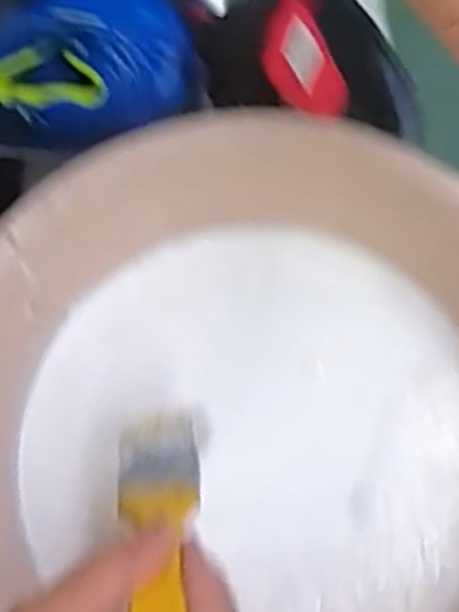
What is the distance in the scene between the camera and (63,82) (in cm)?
51.2

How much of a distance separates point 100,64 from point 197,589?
32.7cm

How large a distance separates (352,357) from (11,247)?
0.625ft

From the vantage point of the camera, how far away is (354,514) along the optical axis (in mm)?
443

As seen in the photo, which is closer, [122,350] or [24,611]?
[24,611]

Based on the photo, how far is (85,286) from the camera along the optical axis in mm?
473

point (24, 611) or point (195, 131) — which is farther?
point (195, 131)

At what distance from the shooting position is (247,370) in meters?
0.477

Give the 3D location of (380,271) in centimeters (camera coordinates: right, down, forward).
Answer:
(8.4, -1.9, 46.4)

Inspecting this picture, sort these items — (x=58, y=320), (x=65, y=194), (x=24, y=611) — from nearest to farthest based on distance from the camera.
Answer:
(x=24, y=611) < (x=65, y=194) < (x=58, y=320)

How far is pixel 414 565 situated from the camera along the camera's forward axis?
0.426 metres

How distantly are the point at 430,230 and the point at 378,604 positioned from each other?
19.0 cm

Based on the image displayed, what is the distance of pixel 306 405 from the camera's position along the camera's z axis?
46.5cm

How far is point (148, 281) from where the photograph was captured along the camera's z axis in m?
0.493

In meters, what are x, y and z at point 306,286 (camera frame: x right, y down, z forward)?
(0.044, -0.011, 0.476)

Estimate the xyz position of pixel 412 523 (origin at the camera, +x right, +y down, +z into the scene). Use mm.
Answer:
(95, 112, 434)

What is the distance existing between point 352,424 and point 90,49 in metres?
0.272

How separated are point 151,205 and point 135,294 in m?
0.060

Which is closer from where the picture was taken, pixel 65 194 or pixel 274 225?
pixel 65 194

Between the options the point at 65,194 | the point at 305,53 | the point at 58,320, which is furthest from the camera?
the point at 305,53

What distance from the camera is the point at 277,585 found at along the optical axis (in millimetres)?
436

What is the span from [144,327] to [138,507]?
0.497 feet

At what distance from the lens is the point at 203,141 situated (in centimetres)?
43.7
